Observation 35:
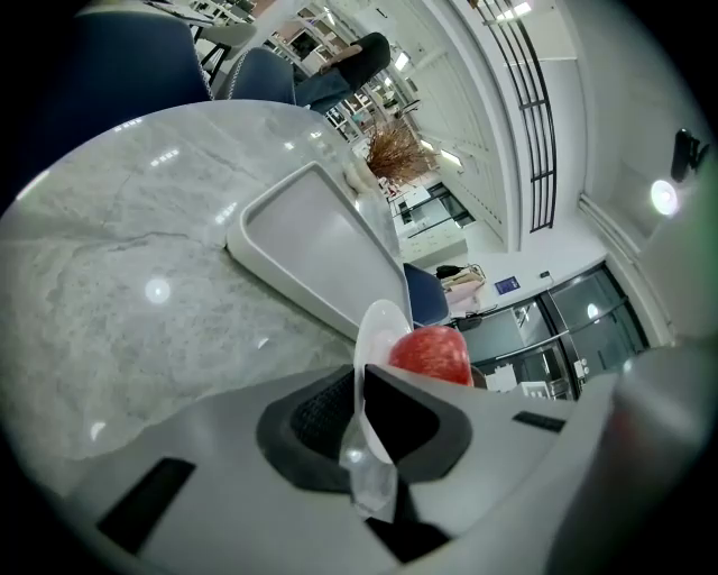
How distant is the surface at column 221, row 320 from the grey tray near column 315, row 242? 15.6 centimeters
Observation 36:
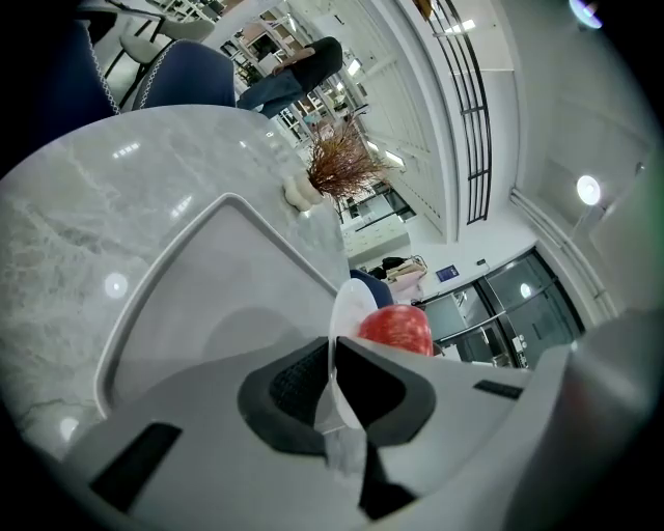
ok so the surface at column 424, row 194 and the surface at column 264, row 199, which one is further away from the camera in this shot the surface at column 424, row 194
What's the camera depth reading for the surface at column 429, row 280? 298.5 centimeters
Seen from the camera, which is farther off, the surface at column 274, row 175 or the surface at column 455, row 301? the surface at column 455, row 301
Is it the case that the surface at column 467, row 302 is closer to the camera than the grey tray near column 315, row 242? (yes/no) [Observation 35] no
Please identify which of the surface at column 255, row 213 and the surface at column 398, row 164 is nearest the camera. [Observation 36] the surface at column 255, row 213
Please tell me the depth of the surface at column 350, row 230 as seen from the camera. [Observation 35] 32.6 centimeters
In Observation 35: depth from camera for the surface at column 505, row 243 282.1 centimeters
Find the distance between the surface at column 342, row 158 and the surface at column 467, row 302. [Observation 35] 317.1 centimeters
